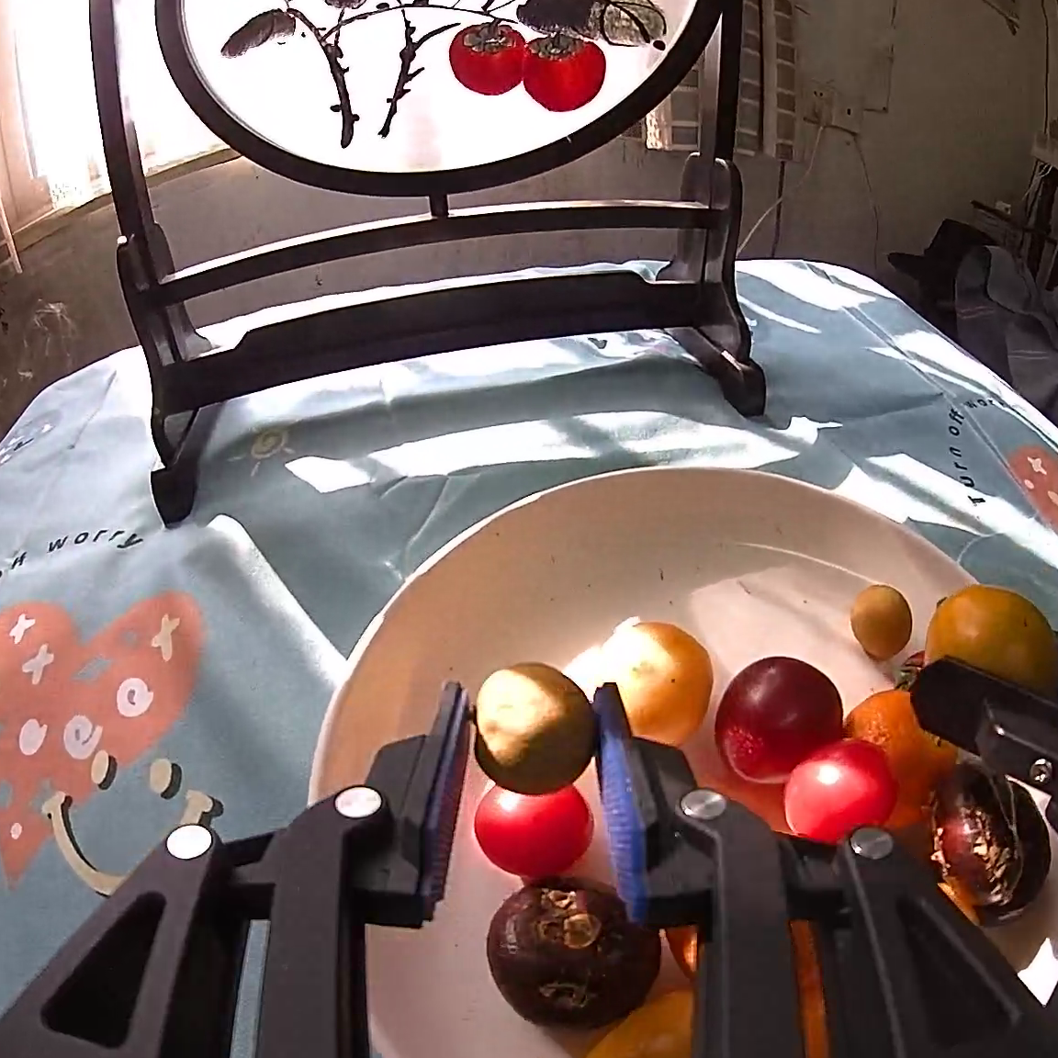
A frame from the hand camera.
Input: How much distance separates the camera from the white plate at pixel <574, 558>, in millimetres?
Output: The white plate at pixel <574, 558> sits about 210 mm away.
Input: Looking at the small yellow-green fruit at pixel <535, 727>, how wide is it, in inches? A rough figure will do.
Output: About 1 in, judging by the image.
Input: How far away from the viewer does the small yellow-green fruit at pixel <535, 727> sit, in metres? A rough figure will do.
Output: Roughly 0.11 m from the viewpoint.
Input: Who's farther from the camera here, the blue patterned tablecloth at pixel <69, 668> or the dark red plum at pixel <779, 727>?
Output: Looks like the blue patterned tablecloth.
